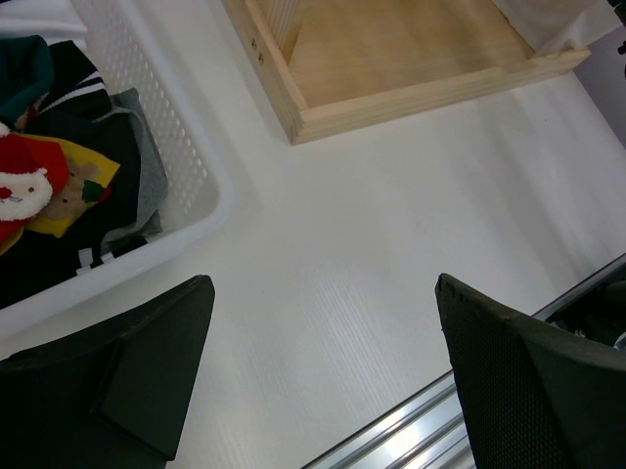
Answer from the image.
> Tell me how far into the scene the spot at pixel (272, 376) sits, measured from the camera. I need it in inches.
14.6 in
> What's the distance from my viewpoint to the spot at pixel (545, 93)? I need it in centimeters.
65.2 cm
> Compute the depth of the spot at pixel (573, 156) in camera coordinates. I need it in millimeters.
620 mm
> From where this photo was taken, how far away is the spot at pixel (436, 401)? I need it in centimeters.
41.2 cm
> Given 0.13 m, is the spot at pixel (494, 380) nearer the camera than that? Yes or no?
yes
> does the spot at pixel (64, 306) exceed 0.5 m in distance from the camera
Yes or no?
no
